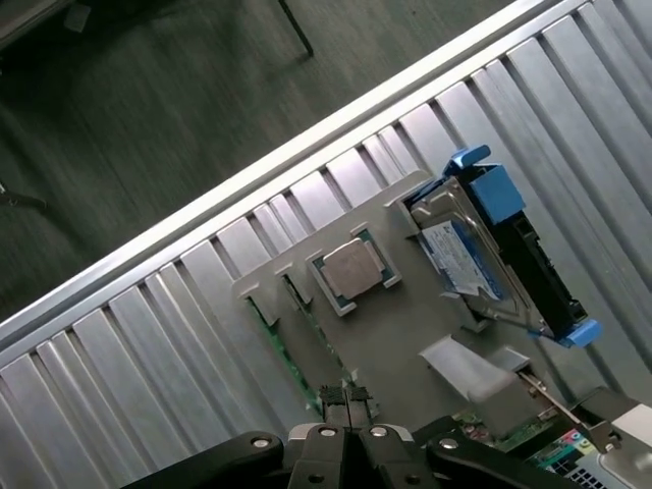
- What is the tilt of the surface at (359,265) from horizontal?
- 0 deg.
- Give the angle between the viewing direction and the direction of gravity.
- 3 deg.
